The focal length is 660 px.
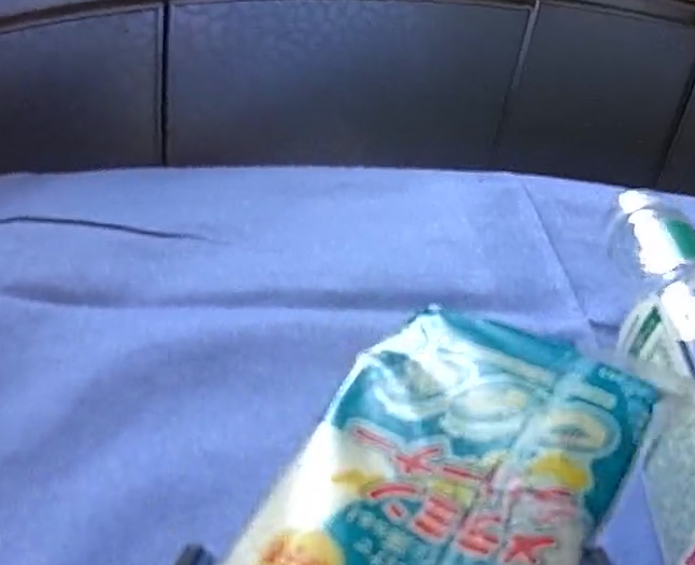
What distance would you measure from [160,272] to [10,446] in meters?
0.098

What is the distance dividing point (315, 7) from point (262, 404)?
16.32 inches

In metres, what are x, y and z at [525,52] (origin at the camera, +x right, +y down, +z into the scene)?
(0.185, -0.255, 0.673)

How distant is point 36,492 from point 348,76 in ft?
1.586

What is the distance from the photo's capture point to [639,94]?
81.8 centimetres

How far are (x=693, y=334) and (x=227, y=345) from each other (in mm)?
151

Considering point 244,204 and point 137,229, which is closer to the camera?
point 137,229

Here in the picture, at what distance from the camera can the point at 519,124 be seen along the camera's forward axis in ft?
2.414

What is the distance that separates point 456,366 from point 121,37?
41.6cm

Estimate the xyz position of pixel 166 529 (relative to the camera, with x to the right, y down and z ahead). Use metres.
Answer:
(-0.050, 0.065, 0.166)

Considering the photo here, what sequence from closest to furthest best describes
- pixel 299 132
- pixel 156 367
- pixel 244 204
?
pixel 156 367 → pixel 244 204 → pixel 299 132

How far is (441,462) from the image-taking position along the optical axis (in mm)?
115

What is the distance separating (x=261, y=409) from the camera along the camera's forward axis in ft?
0.669

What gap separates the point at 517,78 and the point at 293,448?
1.979ft

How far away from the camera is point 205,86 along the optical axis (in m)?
0.511

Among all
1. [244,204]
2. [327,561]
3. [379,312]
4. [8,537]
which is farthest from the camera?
[244,204]

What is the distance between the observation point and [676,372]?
16.7cm

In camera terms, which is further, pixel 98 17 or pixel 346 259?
pixel 98 17

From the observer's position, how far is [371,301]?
9.92 inches

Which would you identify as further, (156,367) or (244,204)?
(244,204)

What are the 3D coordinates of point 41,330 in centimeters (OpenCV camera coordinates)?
(-11.0, 1.3, 22.2)

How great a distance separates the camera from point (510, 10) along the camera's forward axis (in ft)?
2.063

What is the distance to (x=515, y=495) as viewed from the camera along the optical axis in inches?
4.25
